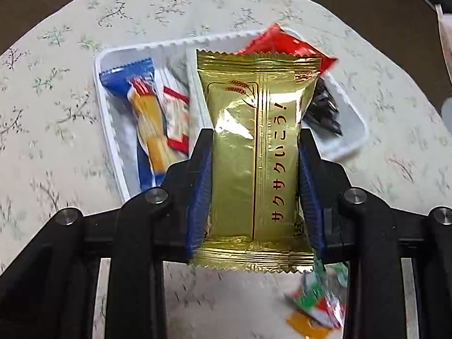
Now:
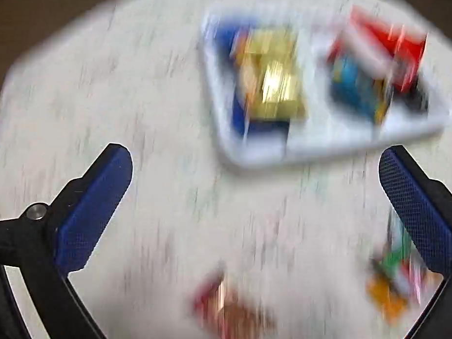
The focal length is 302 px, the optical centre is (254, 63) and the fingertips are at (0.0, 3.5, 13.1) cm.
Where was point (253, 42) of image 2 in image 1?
[145, 85]
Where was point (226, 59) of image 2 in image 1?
[123, 103]
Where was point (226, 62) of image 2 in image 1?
[122, 106]
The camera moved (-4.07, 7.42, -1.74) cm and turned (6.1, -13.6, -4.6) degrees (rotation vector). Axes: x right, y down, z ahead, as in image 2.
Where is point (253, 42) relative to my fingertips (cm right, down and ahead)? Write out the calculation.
In image 1: (145, 85)
Lens distortion: small
Without the rotation = (145, 85) rotated by (-6.1, 13.6, 4.6) degrees = (218, 110)
Disparity in y = 110 − 42 = 68 px
Pixels from centre = 110 − 63 = 47 px
Depth = (focal length × move down − pixels from centre × move ahead) / disparity = (302 × 7.42 − 47 × (-1.74)) / 68 = (2240.84 − (-81.78)) / 68 = 2322.62 / 68 = 34.2 cm
Right of the camera = (x − centre x) × depth / focal length = (253 − 254) × 34.2 / 302 = -0.1 cm
Down from the camera = (y − centre y) × depth / focal length = (42 − 63) × 34.2 / 302 = -2.4 cm
Offset = (right, down, depth) − fingertips = (-0.1, -2.4, 34.2) − (0.0, 3.5, 13.1) = (-0.1, -5.9, 21.1) cm
Between the fingers? no
